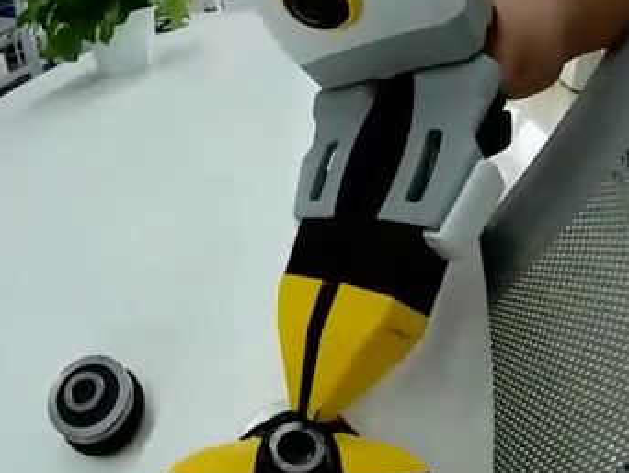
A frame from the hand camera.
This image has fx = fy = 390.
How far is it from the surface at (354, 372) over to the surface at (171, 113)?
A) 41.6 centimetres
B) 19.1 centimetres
A

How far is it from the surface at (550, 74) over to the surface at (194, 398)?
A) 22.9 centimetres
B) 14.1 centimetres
A

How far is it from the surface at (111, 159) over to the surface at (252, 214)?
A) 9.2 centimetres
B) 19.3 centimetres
B

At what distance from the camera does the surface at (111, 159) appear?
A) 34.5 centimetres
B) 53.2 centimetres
A

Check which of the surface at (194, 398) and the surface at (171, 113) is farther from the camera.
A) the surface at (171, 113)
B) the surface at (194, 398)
A

